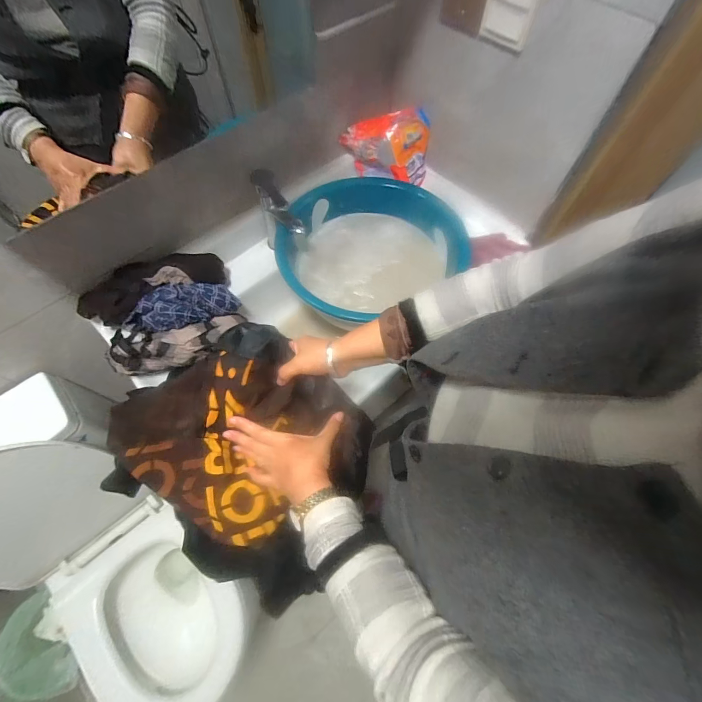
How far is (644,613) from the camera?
5.62 inches

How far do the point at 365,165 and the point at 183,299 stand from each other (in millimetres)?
529

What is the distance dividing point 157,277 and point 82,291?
5.55 inches

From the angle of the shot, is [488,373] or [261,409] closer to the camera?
[488,373]

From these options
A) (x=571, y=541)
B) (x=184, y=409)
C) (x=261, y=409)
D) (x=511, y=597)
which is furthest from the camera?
(x=184, y=409)

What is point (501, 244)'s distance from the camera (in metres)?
0.816

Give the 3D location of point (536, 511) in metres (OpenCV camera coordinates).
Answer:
(0.101, 0.087, 0.192)

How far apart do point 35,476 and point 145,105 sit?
762 millimetres

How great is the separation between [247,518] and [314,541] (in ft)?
0.520

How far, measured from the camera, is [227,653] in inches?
33.95

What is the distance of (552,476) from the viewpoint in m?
0.195

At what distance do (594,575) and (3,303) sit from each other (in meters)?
0.819

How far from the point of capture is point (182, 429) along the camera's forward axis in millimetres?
574

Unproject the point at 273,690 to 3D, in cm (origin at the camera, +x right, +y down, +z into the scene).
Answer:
(-23.7, 103.4, 107.5)

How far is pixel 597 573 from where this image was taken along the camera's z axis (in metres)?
0.160

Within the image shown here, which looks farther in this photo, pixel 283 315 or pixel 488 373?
pixel 283 315

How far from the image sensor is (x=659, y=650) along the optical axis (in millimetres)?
137

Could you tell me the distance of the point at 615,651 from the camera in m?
0.148

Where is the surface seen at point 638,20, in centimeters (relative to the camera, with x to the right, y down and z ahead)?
(37.9, -43.6, 46.6)

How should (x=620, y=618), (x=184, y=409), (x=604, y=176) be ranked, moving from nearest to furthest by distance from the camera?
1. (x=620, y=618)
2. (x=184, y=409)
3. (x=604, y=176)

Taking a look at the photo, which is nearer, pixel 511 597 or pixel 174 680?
pixel 511 597

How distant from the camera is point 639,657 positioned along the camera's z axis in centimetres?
14.1

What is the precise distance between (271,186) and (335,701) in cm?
142.7
